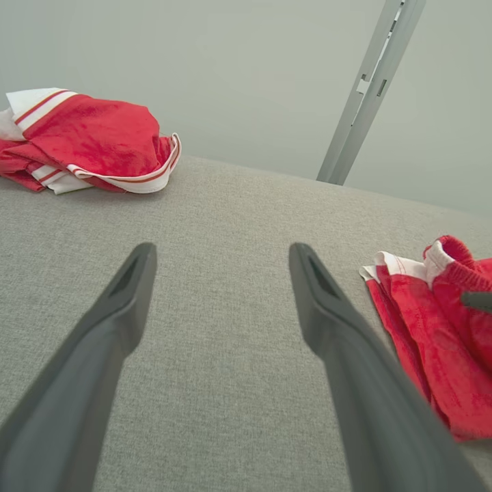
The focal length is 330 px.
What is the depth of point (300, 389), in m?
0.22
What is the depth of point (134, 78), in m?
0.72
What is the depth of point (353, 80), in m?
0.70
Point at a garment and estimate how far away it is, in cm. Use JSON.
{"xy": [69, 142], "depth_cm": 33.4}
